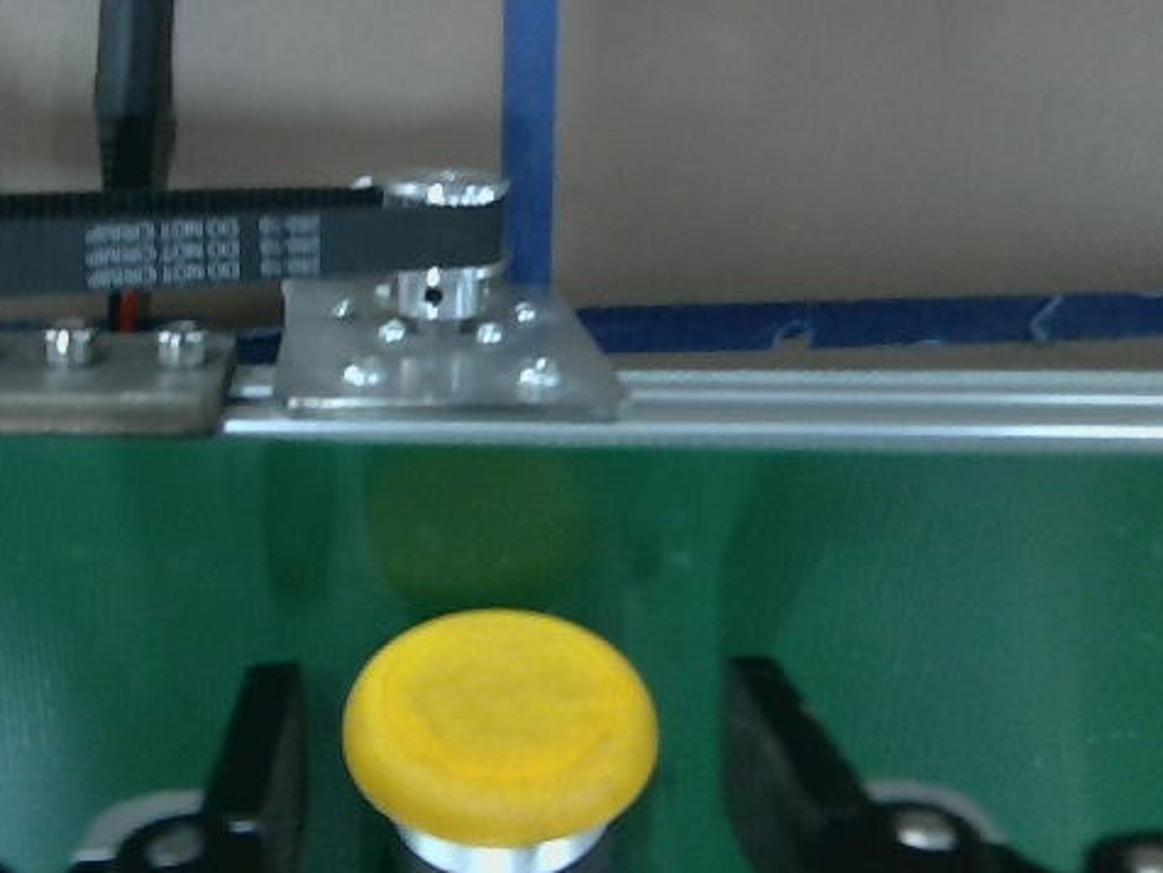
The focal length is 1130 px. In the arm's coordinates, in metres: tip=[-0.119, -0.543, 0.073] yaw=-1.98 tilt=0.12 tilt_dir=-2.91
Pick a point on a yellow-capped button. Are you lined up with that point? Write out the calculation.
Yellow-capped button: pixel (497, 725)
Spot straight below the gripper: (507, 719)
Gap right in the image ~ -0.004 m
Gap up in the image ~ 0.011 m
Image right, in the arm's axes = (cos(yaw), sin(yaw)) = (cos(-1.98), sin(-1.98)) = (-0.398, -0.917)
Image up, in the arm's axes = (-sin(yaw), cos(yaw)) = (0.917, -0.398)
Move = gap right * image right + gap up * image up = -0.004 * (-0.398, -0.917) + 0.011 * (0.917, -0.398) = (0.012, -0.001) m
Goal = tip + move = (-0.119, -0.543) + (0.012, -0.001) = (-0.107, -0.544) m
Distance to move = sqrt(0.012**2 + (-0.001)**2) = 0.012 m
Lined up (within 0.02 m)? 0.012 < 0.02, so yes
